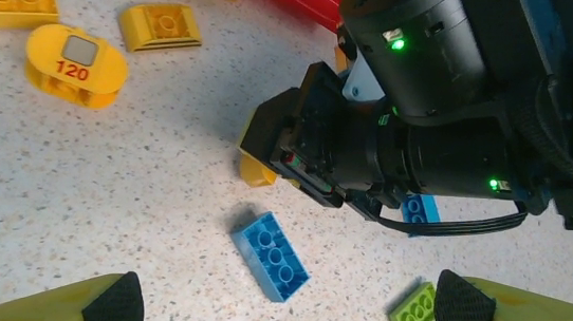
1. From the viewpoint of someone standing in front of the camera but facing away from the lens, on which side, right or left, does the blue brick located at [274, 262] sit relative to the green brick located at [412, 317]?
left
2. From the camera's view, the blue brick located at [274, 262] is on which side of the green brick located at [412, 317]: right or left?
left
